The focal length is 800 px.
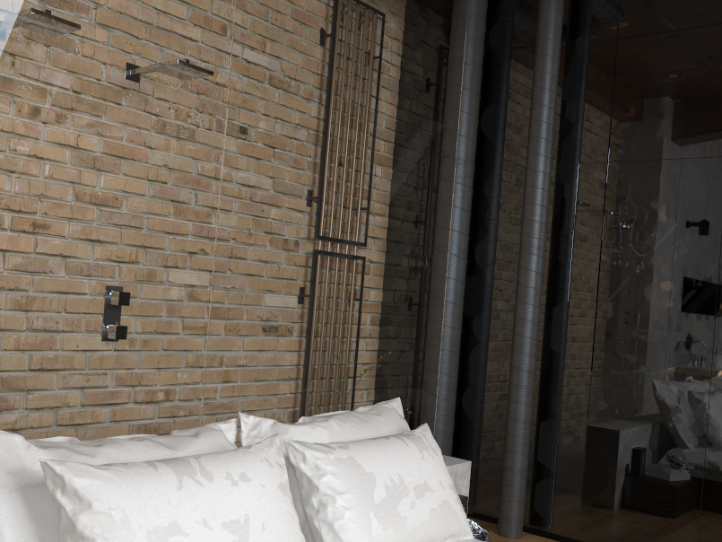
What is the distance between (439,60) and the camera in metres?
3.60

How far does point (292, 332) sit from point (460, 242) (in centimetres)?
181

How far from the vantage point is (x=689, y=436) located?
151 inches

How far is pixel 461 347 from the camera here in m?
4.67

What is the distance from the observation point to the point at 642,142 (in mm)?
4104

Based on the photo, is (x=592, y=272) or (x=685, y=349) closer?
(x=685, y=349)

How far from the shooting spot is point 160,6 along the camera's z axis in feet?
7.92

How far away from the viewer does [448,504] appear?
8.61ft

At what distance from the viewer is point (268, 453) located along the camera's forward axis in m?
2.16

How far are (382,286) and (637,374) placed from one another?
1542 millimetres

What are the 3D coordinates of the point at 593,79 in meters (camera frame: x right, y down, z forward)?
(1.24, -1.02, 4.30)

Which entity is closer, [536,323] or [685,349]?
[685,349]

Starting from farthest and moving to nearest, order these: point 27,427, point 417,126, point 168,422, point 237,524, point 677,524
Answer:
point 677,524 > point 417,126 > point 168,422 > point 27,427 > point 237,524

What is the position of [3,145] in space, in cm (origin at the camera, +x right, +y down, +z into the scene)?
(-93, -32, 205)

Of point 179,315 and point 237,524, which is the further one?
point 179,315

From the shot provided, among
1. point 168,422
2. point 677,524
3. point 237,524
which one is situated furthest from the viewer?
point 677,524

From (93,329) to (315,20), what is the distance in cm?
142

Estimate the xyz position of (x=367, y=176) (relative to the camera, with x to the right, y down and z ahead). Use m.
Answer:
(0.03, -0.38, 3.23)

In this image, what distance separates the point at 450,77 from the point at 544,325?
4.89 feet

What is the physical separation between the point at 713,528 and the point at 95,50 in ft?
11.1

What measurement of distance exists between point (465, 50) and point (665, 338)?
75.2 inches

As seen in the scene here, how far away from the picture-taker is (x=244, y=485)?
2004 mm

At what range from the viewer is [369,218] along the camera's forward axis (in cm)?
325
